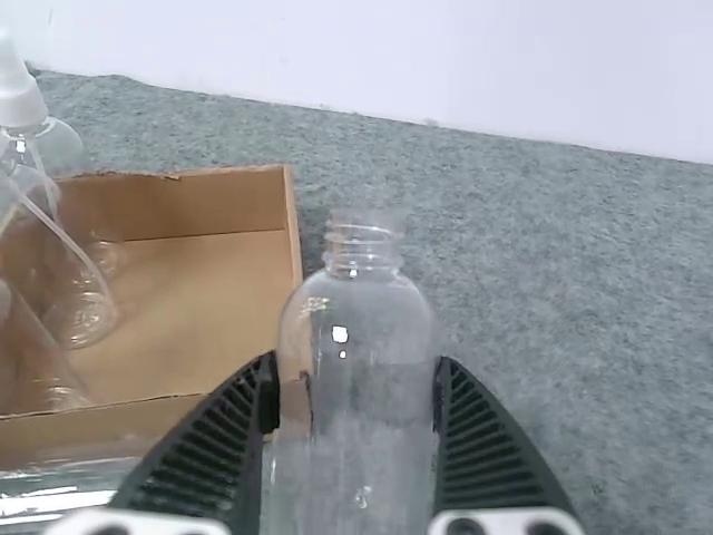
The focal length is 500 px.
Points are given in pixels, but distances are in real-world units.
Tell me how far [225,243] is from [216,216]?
1.5 centimetres

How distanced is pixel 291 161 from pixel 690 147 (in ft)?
0.824

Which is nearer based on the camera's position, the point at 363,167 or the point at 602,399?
the point at 602,399

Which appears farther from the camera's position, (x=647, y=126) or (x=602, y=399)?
(x=647, y=126)

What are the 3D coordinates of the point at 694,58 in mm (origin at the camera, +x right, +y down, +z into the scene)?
(194, -117, 285)

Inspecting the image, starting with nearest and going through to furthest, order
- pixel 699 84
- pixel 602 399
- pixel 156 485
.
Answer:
1. pixel 156 485
2. pixel 602 399
3. pixel 699 84

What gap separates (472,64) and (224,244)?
0.613 ft

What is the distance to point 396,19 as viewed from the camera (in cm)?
30.5

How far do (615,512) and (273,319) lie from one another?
0.517 feet

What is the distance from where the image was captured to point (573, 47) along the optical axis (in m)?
0.294

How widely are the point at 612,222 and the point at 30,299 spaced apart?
29.5 centimetres

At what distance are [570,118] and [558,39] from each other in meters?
0.051

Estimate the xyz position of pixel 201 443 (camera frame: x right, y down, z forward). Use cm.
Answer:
(-2.9, 3.3, 9.5)

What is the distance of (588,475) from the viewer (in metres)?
0.194

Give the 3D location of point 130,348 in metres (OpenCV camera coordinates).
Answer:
(-0.099, 0.037, 0.227)

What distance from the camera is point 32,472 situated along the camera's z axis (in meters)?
0.188

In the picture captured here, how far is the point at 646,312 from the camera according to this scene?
0.243 meters

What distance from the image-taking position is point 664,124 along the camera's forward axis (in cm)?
31.2

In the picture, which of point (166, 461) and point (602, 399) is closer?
point (166, 461)

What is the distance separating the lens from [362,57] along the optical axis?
32.5cm

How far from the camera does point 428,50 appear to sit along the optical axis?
1.025 feet

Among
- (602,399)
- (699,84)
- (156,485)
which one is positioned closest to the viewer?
(156,485)

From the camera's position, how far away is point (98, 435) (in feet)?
0.607
